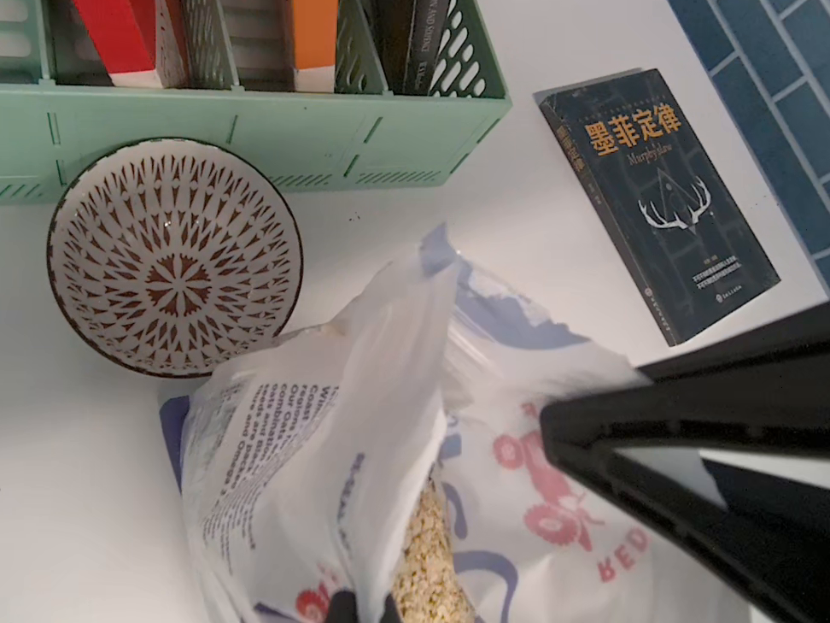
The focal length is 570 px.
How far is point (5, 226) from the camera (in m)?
0.295
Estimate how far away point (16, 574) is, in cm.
24.9
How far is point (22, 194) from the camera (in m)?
0.294
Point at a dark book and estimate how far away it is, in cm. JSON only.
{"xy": [689, 247], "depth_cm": 46.1}
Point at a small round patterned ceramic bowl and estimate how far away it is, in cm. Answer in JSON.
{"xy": [177, 261], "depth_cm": 31.0}
